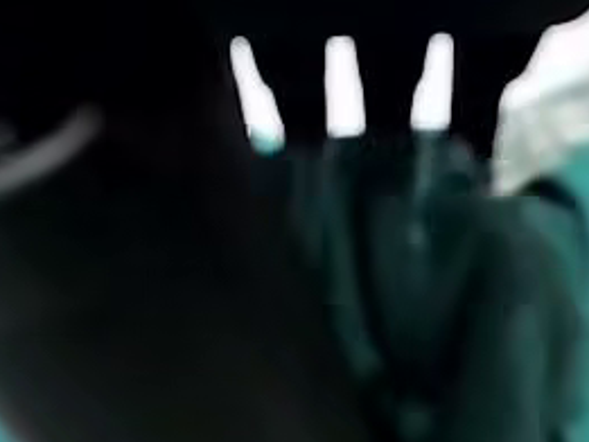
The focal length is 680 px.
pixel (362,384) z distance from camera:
11.3 centimeters
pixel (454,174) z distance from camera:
11.2 centimeters
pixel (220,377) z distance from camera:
6.6 centimeters
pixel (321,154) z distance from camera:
11.2 centimeters
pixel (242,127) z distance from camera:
6.5 centimeters
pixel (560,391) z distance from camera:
12.3 centimeters
